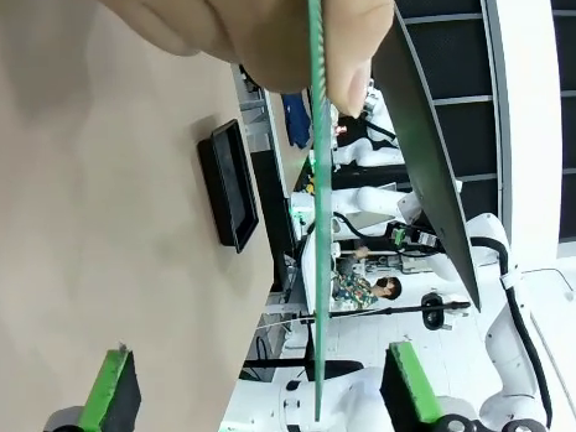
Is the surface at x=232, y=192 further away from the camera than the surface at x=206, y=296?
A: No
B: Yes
B
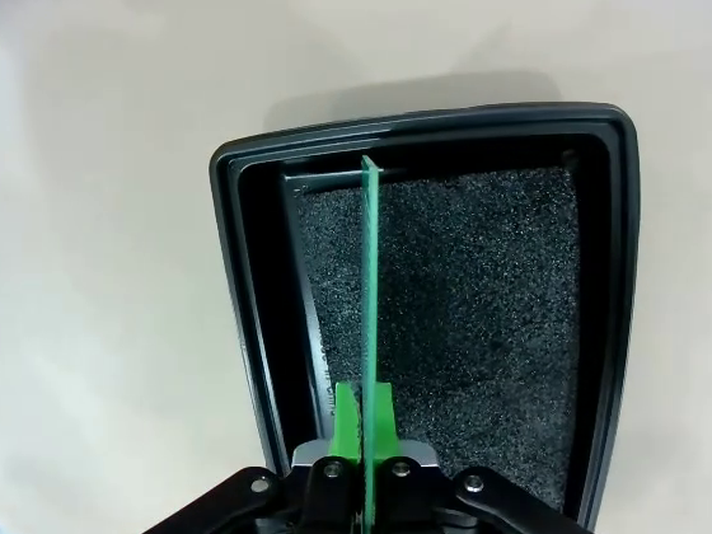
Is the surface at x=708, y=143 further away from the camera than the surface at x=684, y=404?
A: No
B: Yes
A
